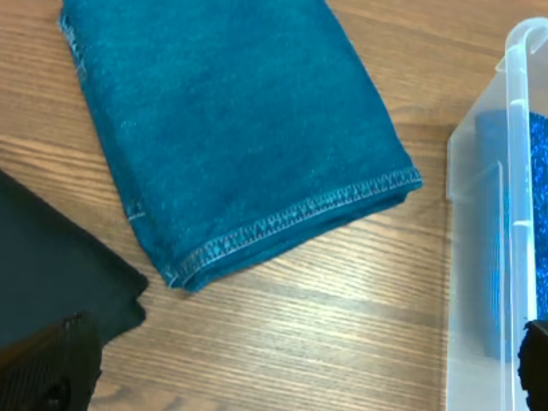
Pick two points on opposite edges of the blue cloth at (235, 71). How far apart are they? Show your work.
Actual span ≈ 20.6 cm
Edges: (99, 130), (339, 27)
Apparent span = sqrt((339 - 99)^2 + (130 - 27)^2) = 261 px
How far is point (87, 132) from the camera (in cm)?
36.1
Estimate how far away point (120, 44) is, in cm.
32.0
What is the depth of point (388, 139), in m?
0.332
